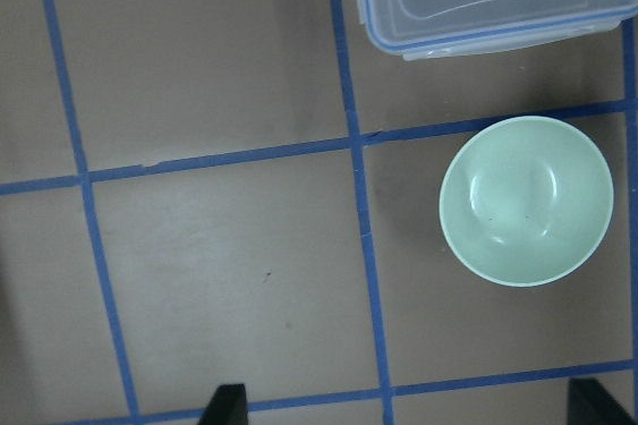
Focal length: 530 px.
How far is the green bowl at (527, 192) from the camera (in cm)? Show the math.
True span ~ 13.4 cm
Edge pixels: (526, 117), (526, 285)
Apparent span = 285 - 117 = 168 px
Depth = focal length * true span / apparent span = 530 * 13.4 / 168 = 42.3 cm
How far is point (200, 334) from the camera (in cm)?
49.7
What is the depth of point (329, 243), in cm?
47.8
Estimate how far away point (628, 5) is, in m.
0.363
